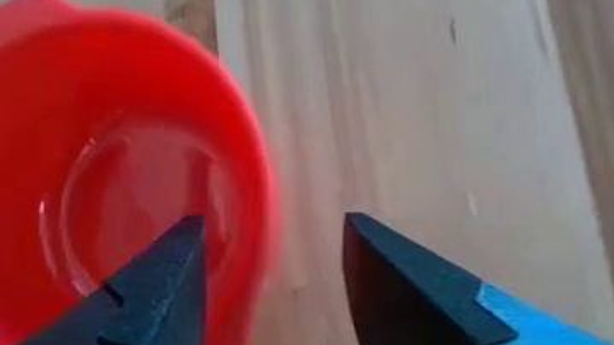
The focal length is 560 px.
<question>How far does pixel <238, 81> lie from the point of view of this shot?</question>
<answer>About 15.7 centimetres</answer>
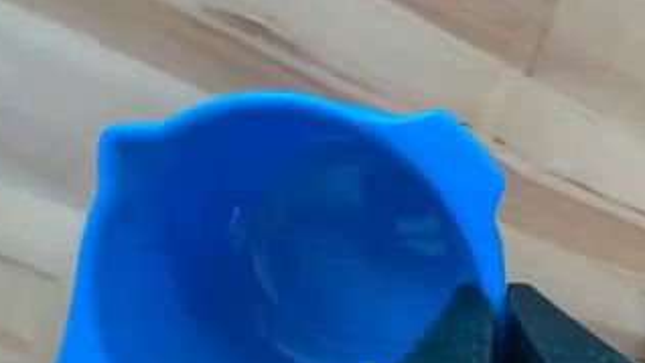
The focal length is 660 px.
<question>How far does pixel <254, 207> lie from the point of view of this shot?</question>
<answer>About 13.9 centimetres</answer>
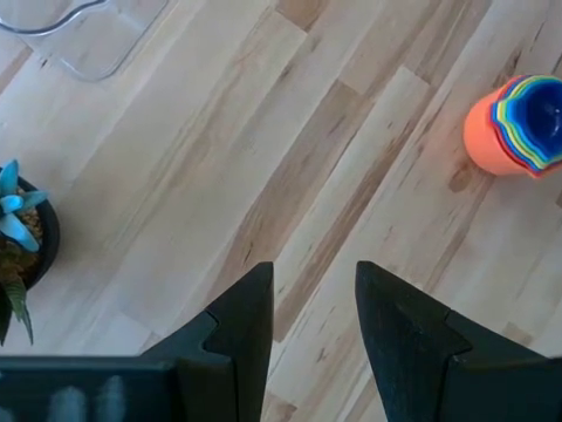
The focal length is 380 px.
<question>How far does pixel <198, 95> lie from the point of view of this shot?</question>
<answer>About 33.5 centimetres</answer>
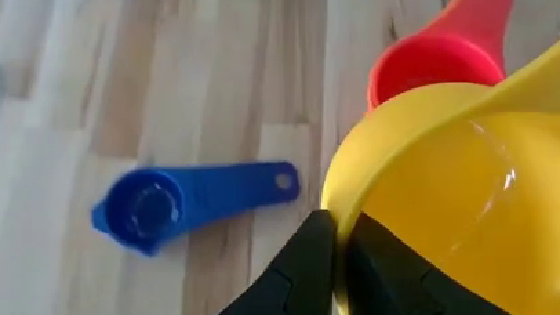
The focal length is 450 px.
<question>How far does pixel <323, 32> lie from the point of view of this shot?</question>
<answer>About 34.5 centimetres</answer>
